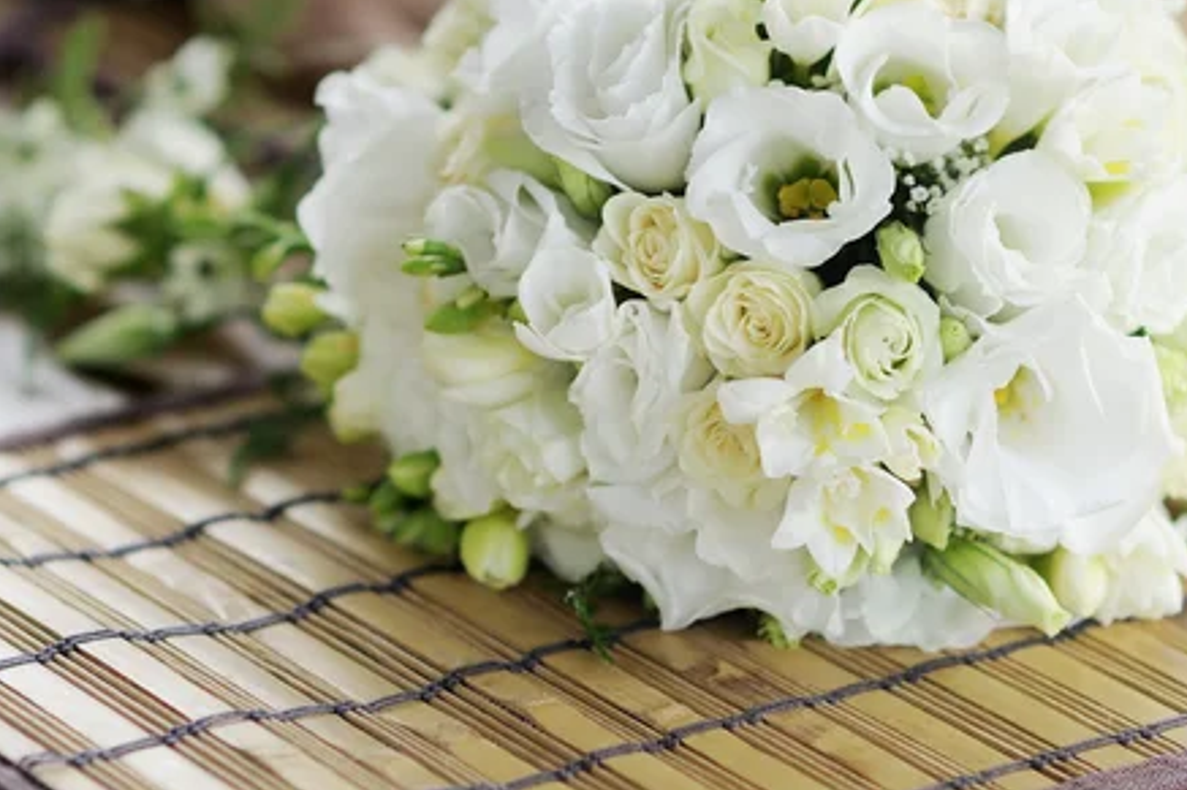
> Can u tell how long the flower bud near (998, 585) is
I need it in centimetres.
Approx. 3.8 centimetres.
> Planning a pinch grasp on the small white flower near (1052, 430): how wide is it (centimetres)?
Approx. 5.9 centimetres.
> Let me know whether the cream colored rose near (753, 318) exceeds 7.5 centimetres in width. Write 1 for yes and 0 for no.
0
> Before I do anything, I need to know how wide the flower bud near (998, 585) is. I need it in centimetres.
Approx. 1.3 centimetres.
